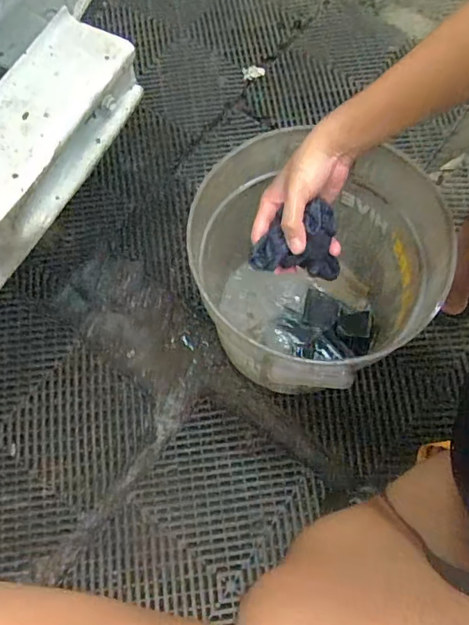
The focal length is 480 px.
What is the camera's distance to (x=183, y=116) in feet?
3.255

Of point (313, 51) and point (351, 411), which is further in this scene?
point (313, 51)

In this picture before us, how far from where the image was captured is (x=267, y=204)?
53.0cm

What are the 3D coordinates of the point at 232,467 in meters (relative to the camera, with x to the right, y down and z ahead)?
(-0.003, 0.244, 0.758)

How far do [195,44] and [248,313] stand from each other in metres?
0.644

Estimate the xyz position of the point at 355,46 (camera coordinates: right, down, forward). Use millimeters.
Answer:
(265, -578, 1048)

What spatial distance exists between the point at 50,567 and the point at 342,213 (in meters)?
0.689

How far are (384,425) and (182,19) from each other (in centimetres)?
96.1

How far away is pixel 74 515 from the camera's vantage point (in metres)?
0.739

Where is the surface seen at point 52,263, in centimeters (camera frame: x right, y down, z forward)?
(-33.1, -8.8, 88.1)

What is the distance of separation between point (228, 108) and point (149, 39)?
256mm

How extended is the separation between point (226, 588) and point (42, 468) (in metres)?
0.332

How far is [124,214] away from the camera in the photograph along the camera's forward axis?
3.015 feet

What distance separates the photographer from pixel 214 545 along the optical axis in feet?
2.341

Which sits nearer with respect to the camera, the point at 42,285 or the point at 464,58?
the point at 464,58

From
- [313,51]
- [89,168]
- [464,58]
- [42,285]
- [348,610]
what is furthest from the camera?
[313,51]

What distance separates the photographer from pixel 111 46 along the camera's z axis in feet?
1.471

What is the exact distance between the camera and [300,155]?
0.487 meters

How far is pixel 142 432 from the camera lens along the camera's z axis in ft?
2.550

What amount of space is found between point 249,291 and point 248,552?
41.0cm

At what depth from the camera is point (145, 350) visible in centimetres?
83.8

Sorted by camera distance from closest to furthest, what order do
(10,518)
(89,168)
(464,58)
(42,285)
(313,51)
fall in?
(464,58)
(89,168)
(10,518)
(42,285)
(313,51)

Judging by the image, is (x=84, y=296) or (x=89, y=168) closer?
(x=89, y=168)
